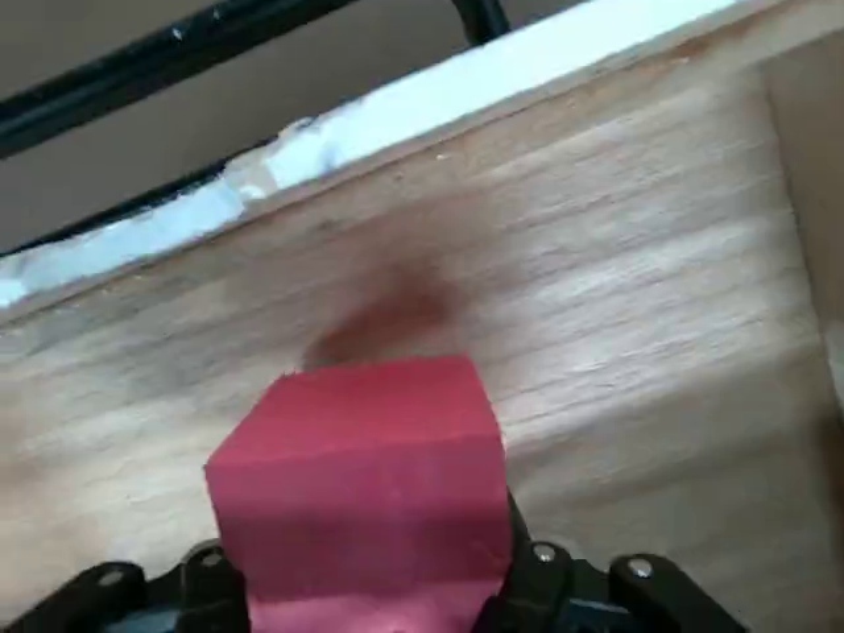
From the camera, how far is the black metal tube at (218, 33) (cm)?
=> 10.7
